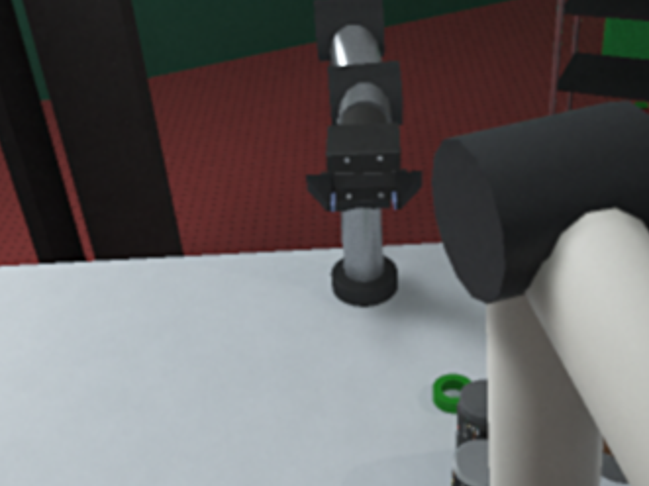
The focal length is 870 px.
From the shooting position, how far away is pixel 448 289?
1333mm

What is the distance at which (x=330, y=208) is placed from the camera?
2.840 feet

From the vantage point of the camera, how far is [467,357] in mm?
1207

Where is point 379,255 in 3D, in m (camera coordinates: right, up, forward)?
(0.082, -0.019, 1.292)

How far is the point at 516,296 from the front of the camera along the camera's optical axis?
378mm

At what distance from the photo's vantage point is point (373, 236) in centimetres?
126.4

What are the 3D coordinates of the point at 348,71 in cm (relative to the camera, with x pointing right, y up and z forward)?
(2.8, 20.2, 102.3)

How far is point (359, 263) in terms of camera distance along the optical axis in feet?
4.223

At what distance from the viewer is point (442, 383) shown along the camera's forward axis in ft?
3.753

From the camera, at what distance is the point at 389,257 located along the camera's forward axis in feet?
4.625

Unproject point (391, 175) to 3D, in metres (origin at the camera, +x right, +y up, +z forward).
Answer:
(0.069, 0.070, 0.896)

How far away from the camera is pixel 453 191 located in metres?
0.376
